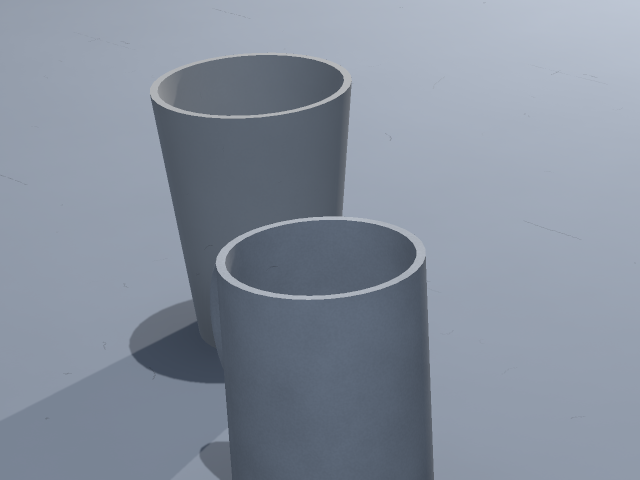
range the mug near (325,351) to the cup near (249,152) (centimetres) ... 15
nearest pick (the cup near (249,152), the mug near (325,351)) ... mug
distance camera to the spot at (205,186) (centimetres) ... 84
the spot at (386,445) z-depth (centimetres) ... 71
